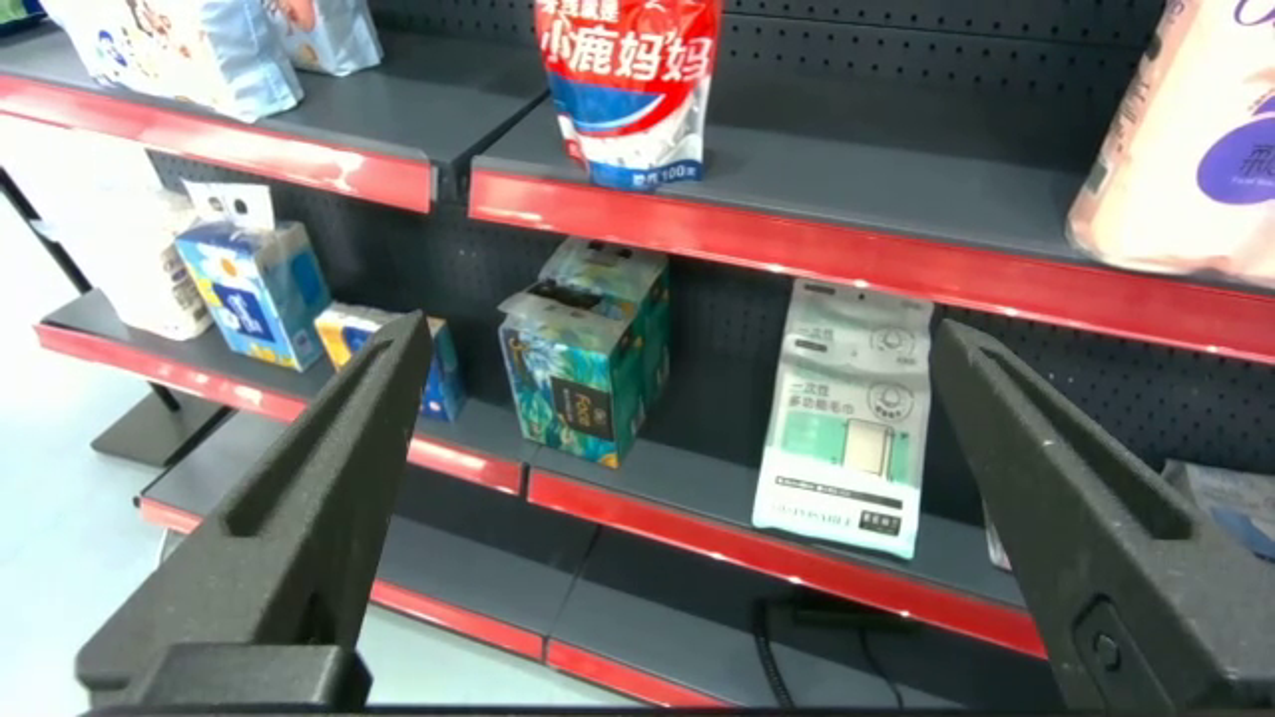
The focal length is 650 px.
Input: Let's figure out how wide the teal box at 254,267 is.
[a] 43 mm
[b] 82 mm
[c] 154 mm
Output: [c]
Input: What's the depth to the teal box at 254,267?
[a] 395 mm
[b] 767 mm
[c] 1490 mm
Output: [b]
